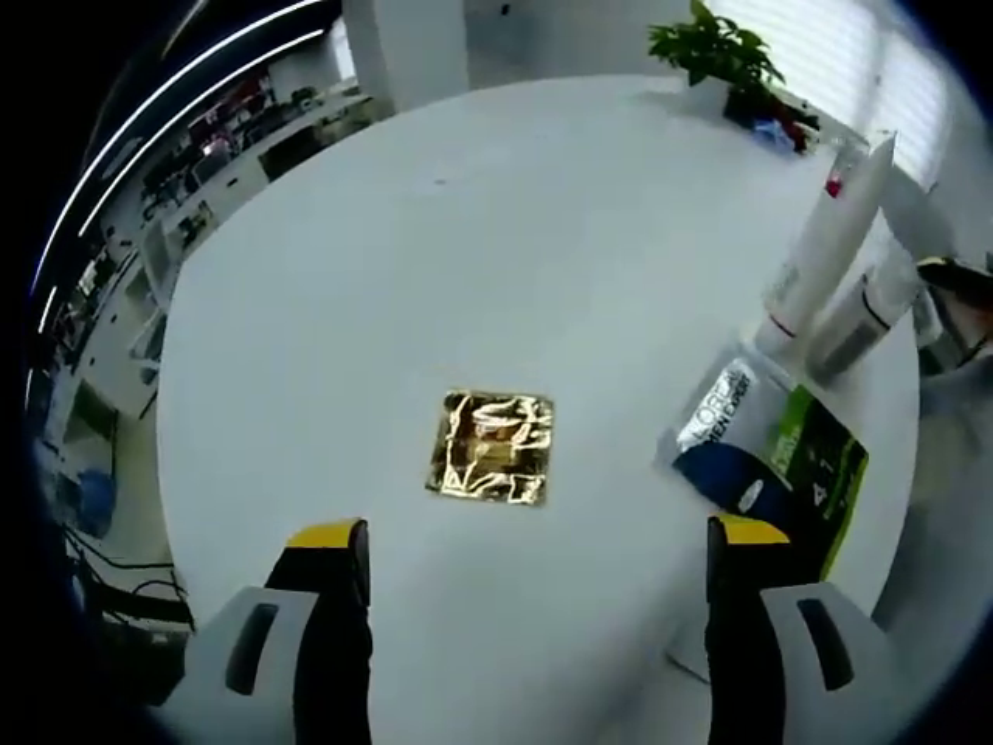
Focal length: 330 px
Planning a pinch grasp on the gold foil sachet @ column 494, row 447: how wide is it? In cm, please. 6.3 cm
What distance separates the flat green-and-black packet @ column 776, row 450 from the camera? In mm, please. 158 mm
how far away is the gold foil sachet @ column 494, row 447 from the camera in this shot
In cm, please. 17.7 cm
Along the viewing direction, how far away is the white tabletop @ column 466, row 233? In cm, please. 27.3 cm
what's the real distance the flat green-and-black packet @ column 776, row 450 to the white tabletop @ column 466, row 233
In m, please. 0.298 m
